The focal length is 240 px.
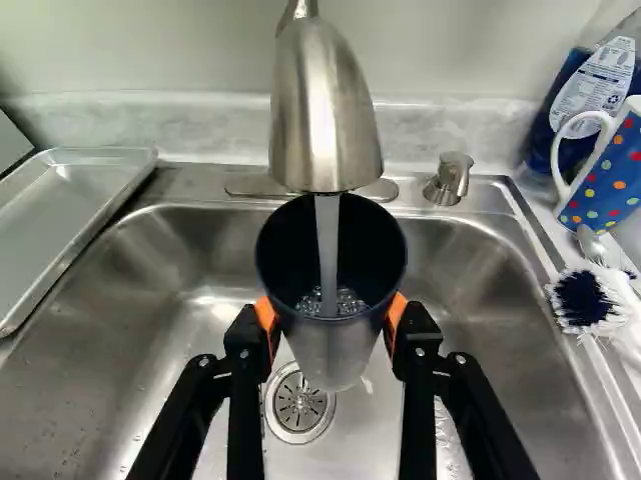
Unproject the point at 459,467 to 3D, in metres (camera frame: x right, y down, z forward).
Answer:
(0.166, 0.281, 0.298)

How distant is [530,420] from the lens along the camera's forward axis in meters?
0.222

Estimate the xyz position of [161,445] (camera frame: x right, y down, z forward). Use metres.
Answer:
(-0.060, 0.070, 0.083)

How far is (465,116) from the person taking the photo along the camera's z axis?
1.095ft

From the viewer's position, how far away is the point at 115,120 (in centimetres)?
37.3

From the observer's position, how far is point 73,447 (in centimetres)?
26.3

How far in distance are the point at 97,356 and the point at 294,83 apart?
1.286 feet

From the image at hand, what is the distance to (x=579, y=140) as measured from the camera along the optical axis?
25.5 centimetres

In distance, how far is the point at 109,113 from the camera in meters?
0.367

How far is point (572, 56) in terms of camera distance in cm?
24.0

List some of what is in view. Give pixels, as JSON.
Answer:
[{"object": "cup", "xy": [331, 352]}]

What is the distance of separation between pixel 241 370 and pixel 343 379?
0.065 meters

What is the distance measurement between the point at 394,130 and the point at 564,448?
0.391m

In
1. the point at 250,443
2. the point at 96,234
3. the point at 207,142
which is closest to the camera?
the point at 250,443

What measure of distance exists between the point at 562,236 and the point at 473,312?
14.2cm

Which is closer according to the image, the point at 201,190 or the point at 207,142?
the point at 201,190

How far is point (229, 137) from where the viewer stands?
382 mm

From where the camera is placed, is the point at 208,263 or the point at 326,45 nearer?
the point at 326,45
